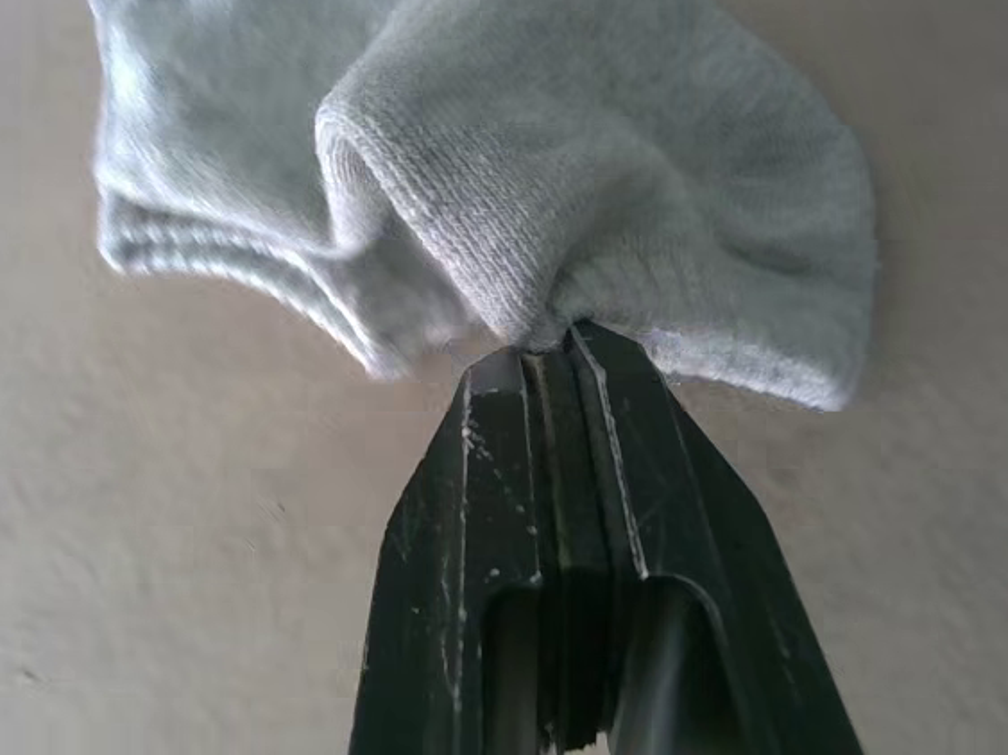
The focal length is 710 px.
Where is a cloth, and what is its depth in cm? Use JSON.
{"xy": [421, 118], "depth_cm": 9.1}
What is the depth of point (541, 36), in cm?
11.4
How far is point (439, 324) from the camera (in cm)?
11.1
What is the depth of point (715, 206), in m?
0.12
